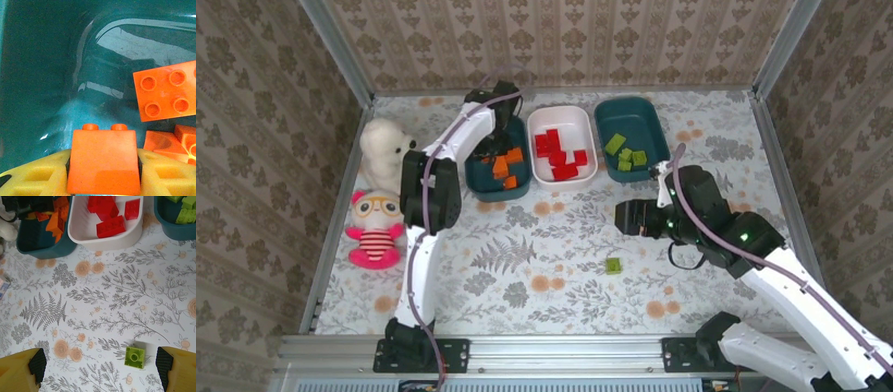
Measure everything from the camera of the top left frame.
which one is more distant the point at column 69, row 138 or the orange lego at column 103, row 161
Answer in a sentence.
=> In this photo, of the point at column 69, row 138 and the orange lego at column 103, row 161, the more distant one is the point at column 69, row 138.
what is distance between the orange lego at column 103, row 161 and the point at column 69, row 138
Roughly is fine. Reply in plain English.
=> Straight-line distance, the orange lego at column 103, row 161 to the point at column 69, row 138: 7 centimetres.
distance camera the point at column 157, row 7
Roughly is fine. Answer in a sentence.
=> In this image, the depth of the point at column 157, row 7 is roughly 10 centimetres.
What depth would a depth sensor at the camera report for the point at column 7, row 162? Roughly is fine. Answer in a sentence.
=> Relative to the camera, the point at column 7, row 162 sits at a depth of 9 centimetres.
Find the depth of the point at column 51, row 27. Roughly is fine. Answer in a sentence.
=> The image puts the point at column 51, row 27 at a depth of 9 centimetres.
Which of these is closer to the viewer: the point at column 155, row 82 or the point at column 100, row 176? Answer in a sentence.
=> For the point at column 155, row 82 versus the point at column 100, row 176, closer to the camera is the point at column 100, row 176.
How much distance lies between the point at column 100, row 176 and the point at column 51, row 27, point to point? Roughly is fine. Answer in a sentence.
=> The direct distance between the point at column 100, row 176 and the point at column 51, row 27 works out to 8 centimetres.
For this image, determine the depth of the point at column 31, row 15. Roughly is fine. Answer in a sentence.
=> In this image, the depth of the point at column 31, row 15 is roughly 7 centimetres.
